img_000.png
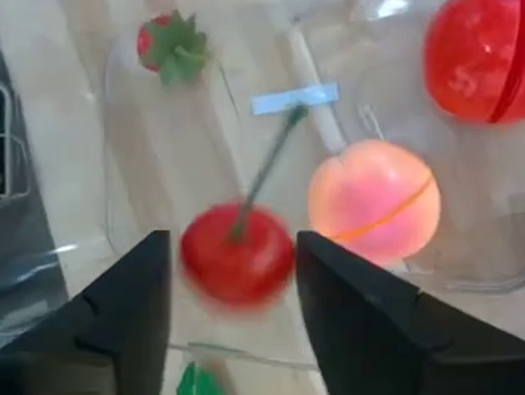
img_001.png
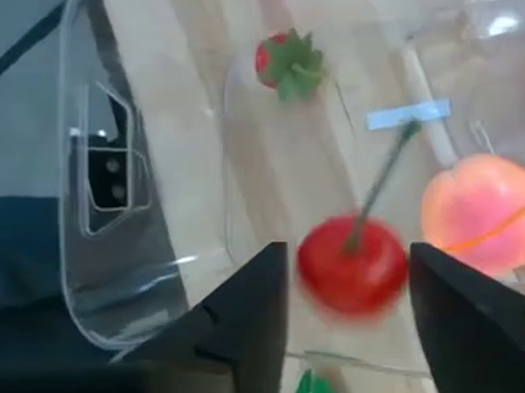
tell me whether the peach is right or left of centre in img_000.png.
right
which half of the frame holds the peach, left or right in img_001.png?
right
